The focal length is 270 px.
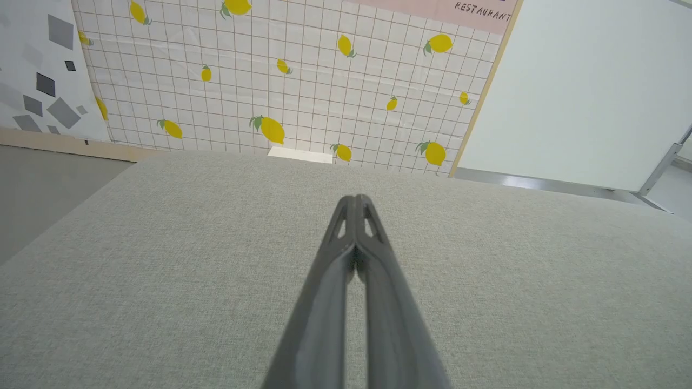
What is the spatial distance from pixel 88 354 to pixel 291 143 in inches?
32.36

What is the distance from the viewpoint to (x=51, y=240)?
0.243 metres

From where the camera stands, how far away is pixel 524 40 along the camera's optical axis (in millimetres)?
926

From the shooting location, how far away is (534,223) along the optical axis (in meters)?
0.365

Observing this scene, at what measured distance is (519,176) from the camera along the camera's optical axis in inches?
48.61

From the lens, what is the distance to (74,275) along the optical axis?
8.21 inches

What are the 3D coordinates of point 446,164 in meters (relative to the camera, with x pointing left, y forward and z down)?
(-0.386, 1.001, -0.078)

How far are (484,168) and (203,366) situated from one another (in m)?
1.284

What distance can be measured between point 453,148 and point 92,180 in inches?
49.80

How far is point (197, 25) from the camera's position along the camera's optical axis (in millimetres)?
738

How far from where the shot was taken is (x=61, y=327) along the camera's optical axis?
0.569 ft

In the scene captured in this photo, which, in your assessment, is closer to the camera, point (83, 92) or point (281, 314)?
point (281, 314)

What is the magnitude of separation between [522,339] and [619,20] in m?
1.309

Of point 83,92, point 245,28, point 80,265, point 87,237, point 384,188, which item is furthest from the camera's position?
point 83,92

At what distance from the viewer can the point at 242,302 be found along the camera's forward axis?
20.8cm

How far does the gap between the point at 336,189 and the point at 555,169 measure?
4.318 feet

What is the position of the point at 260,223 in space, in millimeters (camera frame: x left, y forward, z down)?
(91, 286, 42)

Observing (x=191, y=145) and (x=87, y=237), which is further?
(x=191, y=145)

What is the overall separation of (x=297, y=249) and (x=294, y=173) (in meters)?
0.159

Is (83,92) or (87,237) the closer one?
(87,237)

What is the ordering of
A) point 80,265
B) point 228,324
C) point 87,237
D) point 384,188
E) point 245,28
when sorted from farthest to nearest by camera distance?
point 245,28 → point 384,188 → point 87,237 → point 80,265 → point 228,324

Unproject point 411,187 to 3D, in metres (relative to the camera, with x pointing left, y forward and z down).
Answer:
(-0.102, 0.407, 0.004)

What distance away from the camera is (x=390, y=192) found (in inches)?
15.04
